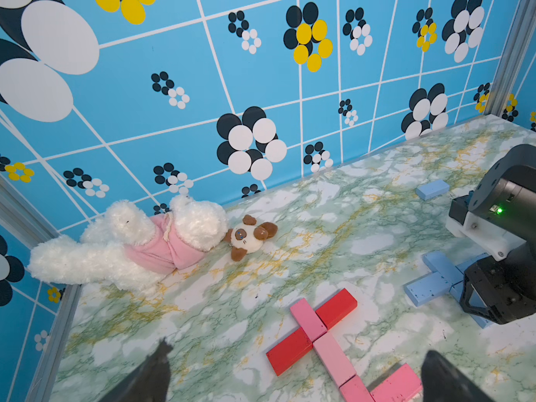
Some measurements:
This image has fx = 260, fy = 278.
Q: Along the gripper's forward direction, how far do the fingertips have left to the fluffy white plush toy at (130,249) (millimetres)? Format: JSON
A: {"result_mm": 280}
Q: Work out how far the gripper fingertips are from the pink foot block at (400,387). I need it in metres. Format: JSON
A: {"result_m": 0.296}
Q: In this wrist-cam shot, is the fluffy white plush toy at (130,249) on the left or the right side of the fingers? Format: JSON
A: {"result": "left"}
